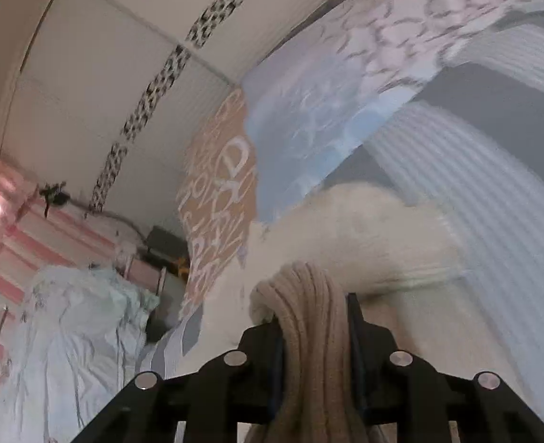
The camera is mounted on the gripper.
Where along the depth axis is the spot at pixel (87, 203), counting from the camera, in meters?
Around 2.585 m.
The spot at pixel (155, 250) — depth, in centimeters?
Around 247.9 cm.
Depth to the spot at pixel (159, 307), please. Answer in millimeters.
Around 2278 mm.
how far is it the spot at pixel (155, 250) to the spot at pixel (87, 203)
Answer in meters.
Around 0.978 m.
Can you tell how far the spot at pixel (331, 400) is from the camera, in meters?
Around 0.081 m.
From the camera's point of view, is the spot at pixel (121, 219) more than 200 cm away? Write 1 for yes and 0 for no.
1
